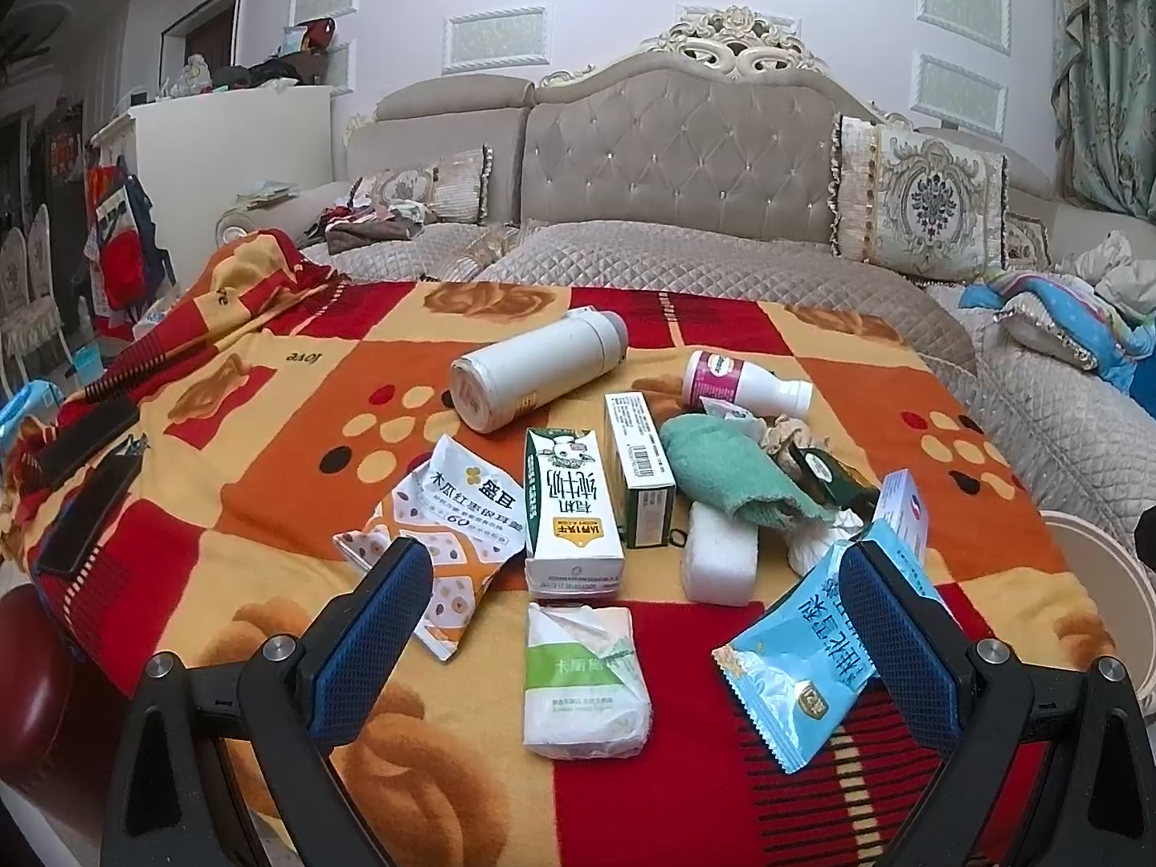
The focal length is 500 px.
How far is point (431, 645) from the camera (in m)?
0.212
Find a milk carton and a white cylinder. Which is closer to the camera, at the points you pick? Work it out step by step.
Milk carton: at (573, 545), depth ~ 24.4 cm
White cylinder: at (520, 374), depth ~ 37.3 cm
Compare the depths: 24.4 < 37.3
Answer: milk carton
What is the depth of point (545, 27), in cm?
151.7
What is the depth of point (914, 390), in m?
0.493
